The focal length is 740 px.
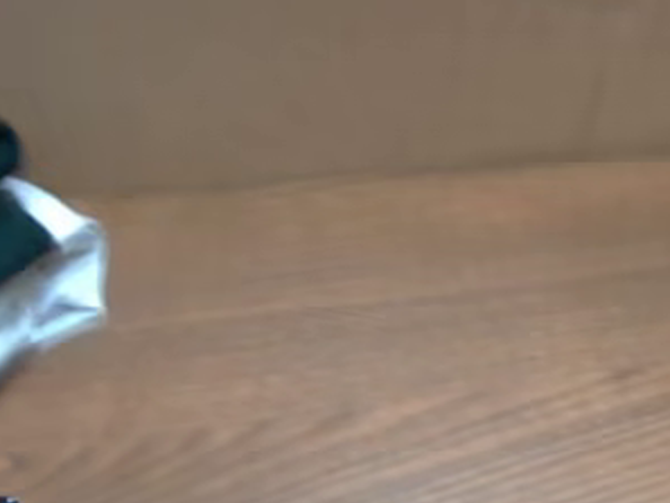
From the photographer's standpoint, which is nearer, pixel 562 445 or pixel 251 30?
pixel 562 445

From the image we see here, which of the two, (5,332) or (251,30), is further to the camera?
(251,30)

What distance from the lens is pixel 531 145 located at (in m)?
0.65

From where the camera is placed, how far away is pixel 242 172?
1.998ft

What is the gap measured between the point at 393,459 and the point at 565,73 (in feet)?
1.23

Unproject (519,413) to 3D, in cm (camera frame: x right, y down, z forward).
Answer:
(11.0, 9.6, 42.5)

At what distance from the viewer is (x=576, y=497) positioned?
1.244ft

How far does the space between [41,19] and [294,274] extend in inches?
9.24

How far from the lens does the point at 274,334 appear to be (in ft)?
1.56

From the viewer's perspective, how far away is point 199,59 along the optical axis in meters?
0.54

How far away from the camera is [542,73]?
0.61 m

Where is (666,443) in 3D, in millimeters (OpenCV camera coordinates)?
(193, 112, 409)

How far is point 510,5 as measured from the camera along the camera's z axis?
55.9 centimetres

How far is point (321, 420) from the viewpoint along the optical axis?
420mm

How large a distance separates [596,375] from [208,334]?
248 millimetres

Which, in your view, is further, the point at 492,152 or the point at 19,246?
the point at 492,152

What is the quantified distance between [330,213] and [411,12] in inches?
6.44

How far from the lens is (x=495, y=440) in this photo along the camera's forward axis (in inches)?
16.11

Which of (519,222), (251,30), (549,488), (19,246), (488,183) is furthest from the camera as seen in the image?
(488,183)

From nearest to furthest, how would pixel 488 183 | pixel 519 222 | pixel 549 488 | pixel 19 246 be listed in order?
pixel 549 488 → pixel 19 246 → pixel 519 222 → pixel 488 183

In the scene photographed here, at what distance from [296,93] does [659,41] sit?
313 mm

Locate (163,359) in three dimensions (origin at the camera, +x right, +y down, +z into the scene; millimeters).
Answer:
(-104, 67, 456)

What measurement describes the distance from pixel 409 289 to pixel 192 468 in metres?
0.20
